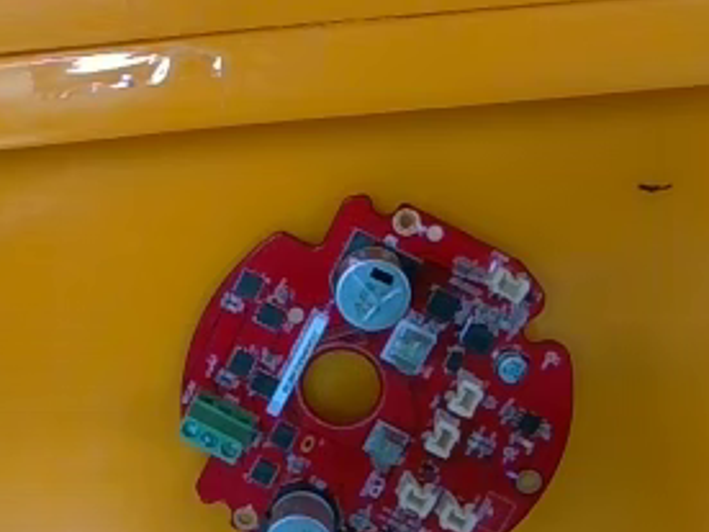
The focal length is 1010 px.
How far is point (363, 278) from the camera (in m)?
0.22
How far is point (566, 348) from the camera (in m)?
0.25
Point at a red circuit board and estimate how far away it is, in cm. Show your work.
Pixel: (473, 312)
Endpoints: (209, 307), (547, 481)
Size in the image = sqrt((547 - 209)^2 + (481 - 307)^2) = 380 px
Real size ≈ 9.1 cm
Distance = focal length * real size / size in the image = 1010 * 9.1 / 380 = 24.2 cm
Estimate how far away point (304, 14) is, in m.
0.16
